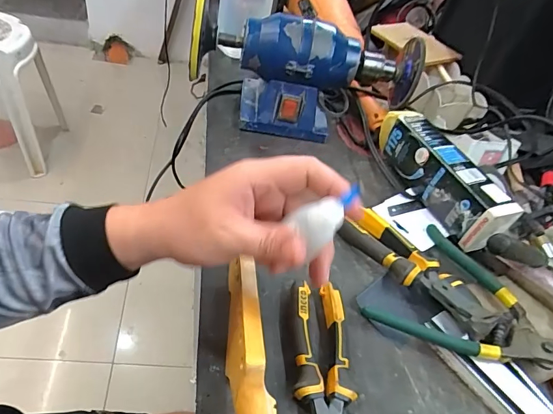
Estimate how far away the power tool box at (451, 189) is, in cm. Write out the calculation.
Opposite edges: (385, 118), (509, 229)
Real size parallel to the image plane ≈ 22.1 cm
Apparent size = √((509 − 385)² + (229 − 118)²) = 166 px
Focal length ≈ 400 px
Depth = focal length × real size ÷ apparent size = 400 × 22.1 ÷ 166 = 53.3 cm
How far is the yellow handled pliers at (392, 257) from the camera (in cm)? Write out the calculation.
Opposite edges: (364, 211), (462, 285)
Real size parallel to the image plane ≈ 14.0 cm
Apparent size = √((462 − 364)² + (285 − 211)²) = 123 px
Depth = focal length × real size ÷ apparent size = 400 × 14.0 ÷ 123 = 45.5 cm
